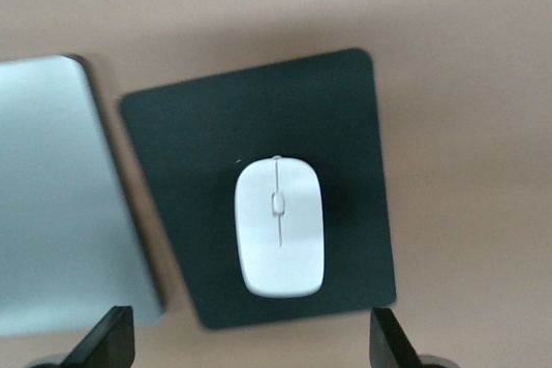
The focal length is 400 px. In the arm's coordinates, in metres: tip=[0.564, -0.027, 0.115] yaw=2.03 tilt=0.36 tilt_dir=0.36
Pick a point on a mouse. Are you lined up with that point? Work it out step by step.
Mouse: at (278, 225)
Spot straight below the gripper: (267, 185)
Gap right in the image ≈ 0.008 m
Gap up in the image ≈ -0.027 m
Image right, in the arm's axes = (cos(yaw), sin(yaw)) = (cos(2.03), sin(2.03)) = (-0.443, 0.896)
Image up, in the arm's axes = (-sin(yaw), cos(yaw)) = (-0.896, -0.443)
Move = gap right * image right + gap up * image up = 0.008 * (-0.443, 0.896) + (-0.027) * (-0.896, -0.443) = (0.021, 0.019) m
Target = tip + move = (0.564, -0.027) + (0.021, 0.019) = (0.585, -0.008) m
Distance to move = sqrt(0.021^2 + 0.019^2) = 0.028 m
Lined up (within 0.02 m)? 0.028 >= 0.02, so no
